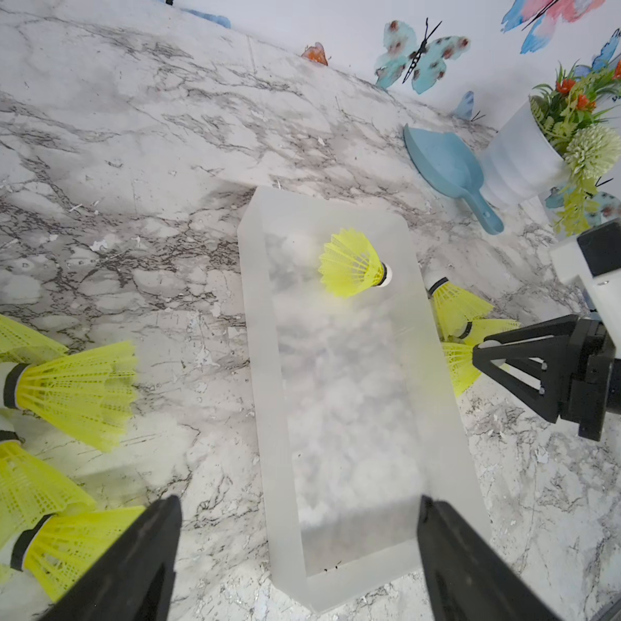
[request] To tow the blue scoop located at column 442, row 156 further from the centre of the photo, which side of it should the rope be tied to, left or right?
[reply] right
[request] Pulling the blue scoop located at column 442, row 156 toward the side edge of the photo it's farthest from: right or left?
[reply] left
